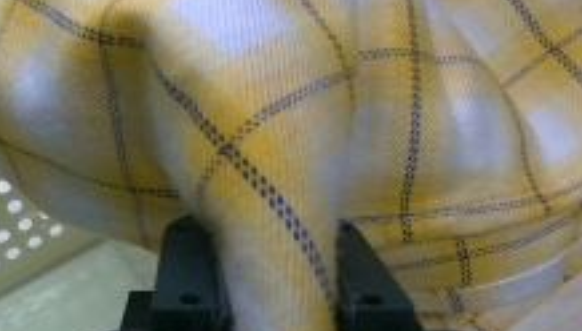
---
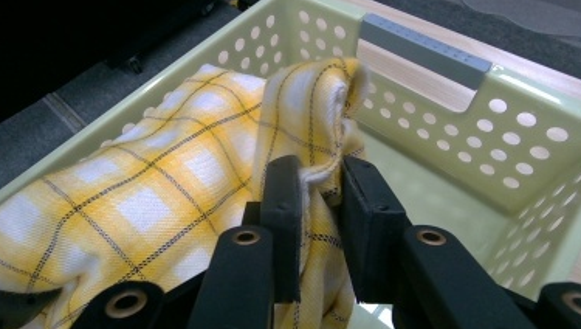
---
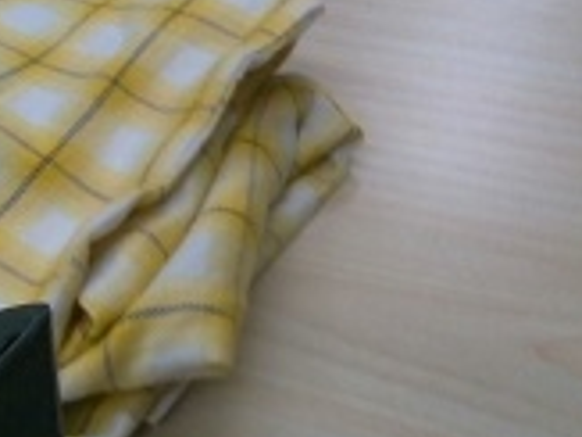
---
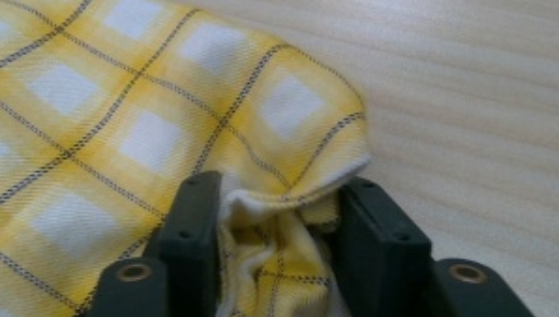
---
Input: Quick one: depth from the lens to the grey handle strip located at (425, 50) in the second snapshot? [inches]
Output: 7in
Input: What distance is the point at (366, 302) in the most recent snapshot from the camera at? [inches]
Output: 3in
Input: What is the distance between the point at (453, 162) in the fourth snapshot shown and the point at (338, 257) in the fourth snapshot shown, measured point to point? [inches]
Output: 2in
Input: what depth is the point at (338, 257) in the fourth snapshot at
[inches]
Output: 4in
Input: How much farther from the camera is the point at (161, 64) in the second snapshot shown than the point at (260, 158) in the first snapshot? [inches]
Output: 46in
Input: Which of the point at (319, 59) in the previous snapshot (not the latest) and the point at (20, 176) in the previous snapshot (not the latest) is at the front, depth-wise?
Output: the point at (20, 176) in the previous snapshot (not the latest)
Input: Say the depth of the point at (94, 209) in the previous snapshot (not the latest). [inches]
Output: 8in
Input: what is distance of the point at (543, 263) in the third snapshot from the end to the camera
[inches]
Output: 5in
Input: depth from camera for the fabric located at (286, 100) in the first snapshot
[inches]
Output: 3in
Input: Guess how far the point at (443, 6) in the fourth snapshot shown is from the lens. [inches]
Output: 6in
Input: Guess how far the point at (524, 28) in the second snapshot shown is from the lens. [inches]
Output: 51in
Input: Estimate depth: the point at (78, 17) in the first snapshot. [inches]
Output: 3in
